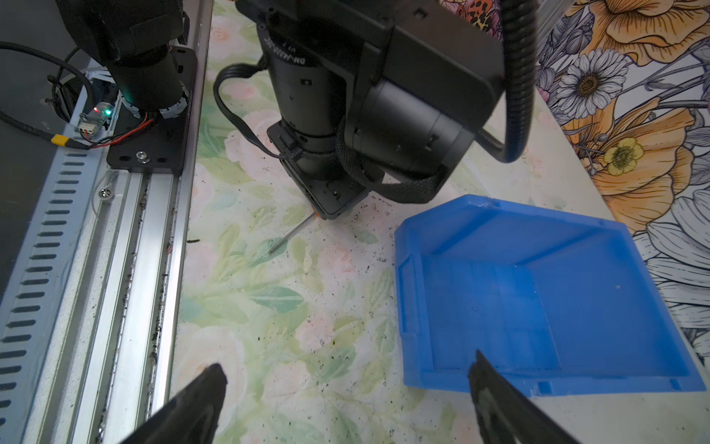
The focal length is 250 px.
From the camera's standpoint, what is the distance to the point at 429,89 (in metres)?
0.106

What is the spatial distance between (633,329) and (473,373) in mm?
289

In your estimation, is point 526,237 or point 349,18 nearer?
point 349,18

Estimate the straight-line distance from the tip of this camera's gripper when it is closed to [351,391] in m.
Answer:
0.174

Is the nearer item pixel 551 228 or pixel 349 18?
pixel 349 18

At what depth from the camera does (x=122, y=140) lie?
10.87 inches

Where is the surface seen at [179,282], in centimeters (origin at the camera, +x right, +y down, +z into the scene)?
(-16.5, 4.5, 24.3)

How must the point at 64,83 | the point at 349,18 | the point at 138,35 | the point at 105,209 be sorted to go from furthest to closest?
the point at 64,83 → the point at 105,209 → the point at 138,35 → the point at 349,18

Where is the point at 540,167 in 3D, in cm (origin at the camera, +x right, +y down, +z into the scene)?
(36.6, -11.7, 46.9)

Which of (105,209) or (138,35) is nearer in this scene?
(138,35)

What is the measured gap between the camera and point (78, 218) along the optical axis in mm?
244

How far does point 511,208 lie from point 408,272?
114mm

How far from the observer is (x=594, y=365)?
0.885 ft

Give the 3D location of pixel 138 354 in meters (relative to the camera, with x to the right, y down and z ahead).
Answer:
(-0.183, 0.099, 0.215)

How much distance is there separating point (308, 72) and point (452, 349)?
289mm

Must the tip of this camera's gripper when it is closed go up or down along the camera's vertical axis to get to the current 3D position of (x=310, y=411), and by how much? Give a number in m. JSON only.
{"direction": "down", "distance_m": 0.102}

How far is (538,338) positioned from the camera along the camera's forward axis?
12.35 inches

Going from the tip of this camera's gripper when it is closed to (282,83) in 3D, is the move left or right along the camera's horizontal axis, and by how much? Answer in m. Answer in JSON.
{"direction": "left", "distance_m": 0.035}

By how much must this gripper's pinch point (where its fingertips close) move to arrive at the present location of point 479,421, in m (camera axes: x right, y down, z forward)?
(0.046, 0.010, -0.010)

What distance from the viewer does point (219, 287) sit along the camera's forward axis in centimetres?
24.8

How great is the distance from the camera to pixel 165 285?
0.795 ft

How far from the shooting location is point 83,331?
0.211m

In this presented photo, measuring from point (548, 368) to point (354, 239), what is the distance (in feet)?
0.914

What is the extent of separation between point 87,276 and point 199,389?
243mm

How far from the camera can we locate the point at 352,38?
0.108 metres

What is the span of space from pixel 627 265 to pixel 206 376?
37.8 cm

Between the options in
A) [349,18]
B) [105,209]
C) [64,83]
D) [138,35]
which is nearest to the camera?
[349,18]
